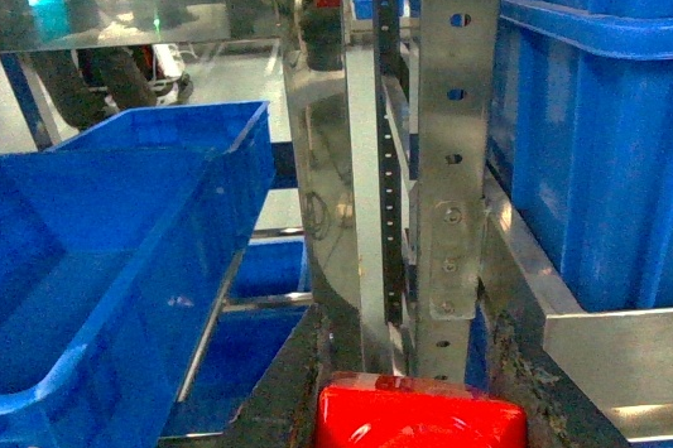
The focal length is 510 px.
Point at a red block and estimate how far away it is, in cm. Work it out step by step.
Position in the image: (423, 424)
Edges: (317, 421), (525, 421)
Span in the image = 525 − 317 = 208 px
Actual span ≈ 2.9 cm
Distance = focal length × actual span / span in the image = 510 × 2.9 / 208 = 7.1 cm
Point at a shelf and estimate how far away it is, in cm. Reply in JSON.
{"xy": [453, 44], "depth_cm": 32.0}
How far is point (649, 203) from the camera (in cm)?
26.4
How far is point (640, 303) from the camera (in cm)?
28.0
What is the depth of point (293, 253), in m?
1.272
